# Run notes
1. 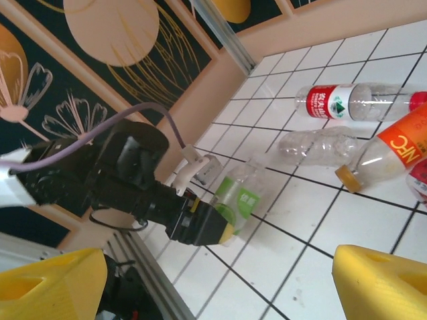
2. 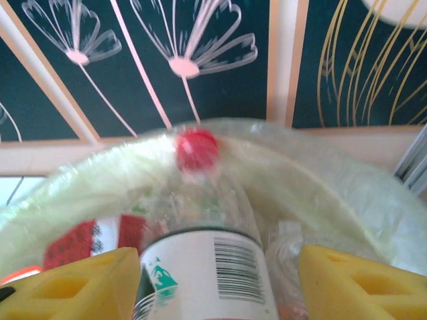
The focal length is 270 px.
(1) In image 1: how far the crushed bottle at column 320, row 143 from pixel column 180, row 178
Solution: ~27.4 cm
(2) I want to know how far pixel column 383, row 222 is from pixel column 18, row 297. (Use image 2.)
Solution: Close to 17.2 cm.
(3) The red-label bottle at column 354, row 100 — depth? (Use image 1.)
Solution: Estimated at 43.2 cm.
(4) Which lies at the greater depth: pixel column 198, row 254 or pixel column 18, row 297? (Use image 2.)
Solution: Pixel column 198, row 254 is the farther one.
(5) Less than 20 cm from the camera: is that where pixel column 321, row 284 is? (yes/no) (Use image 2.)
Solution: Yes
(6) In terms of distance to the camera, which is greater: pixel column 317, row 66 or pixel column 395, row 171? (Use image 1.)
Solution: Looks like pixel column 317, row 66.
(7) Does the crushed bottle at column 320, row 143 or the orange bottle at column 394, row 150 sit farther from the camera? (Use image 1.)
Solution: I'd go with the crushed bottle.
